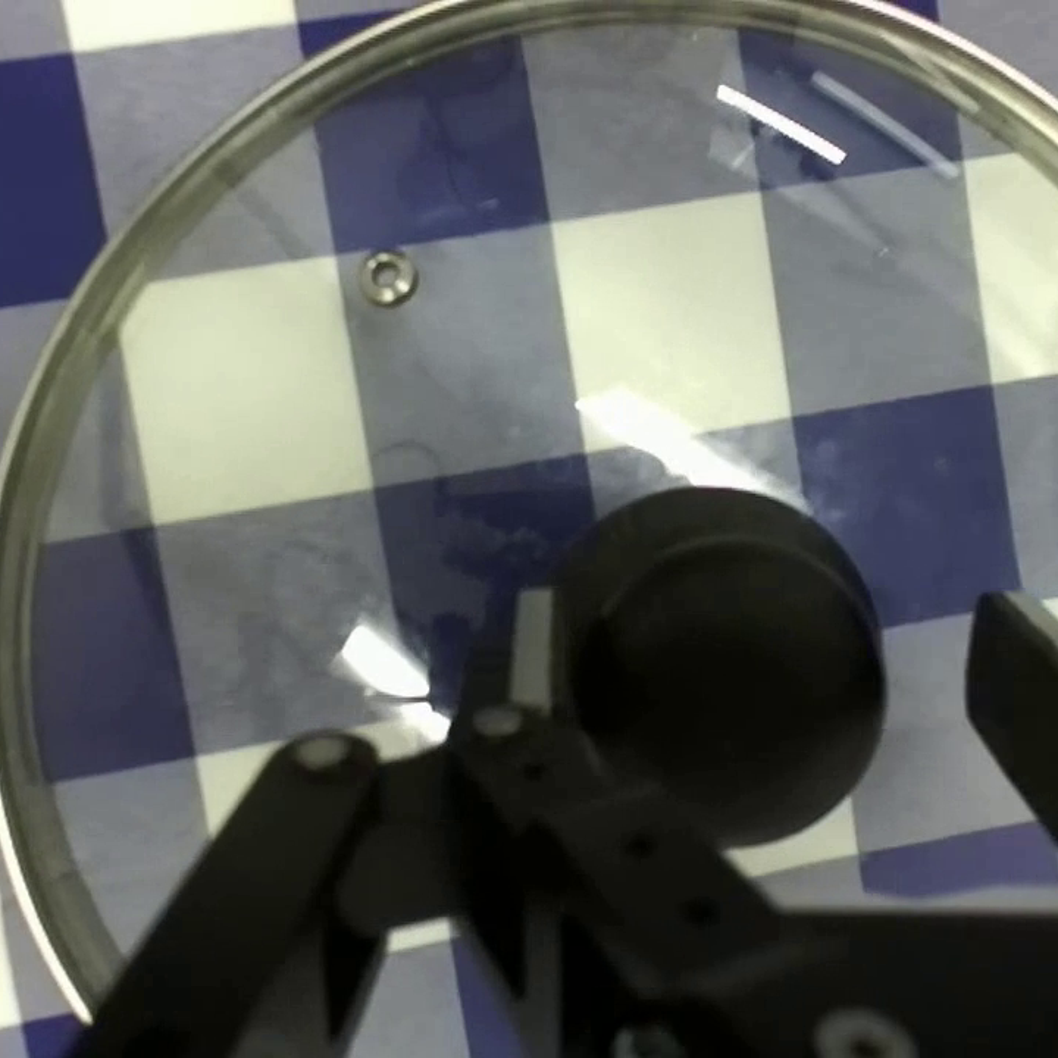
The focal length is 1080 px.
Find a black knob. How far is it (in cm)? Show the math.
Pixel: (729, 675)
Edge pixels: (601, 521), (850, 790)
Size in the image = √((850 − 601)² + (790 − 521)²) = 367 px
Actual size ≈ 5.6 cm
Distance = focal length × actual size ÷ size in the image = 1080 × 5.6 ÷ 367 = 16.5 cm
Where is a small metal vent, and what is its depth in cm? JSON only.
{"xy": [391, 275], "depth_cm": 20.0}
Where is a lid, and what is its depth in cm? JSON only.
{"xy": [639, 354], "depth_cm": 20.5}
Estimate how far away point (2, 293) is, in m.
0.197
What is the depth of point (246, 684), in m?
0.204
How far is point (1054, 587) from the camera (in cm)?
21.4
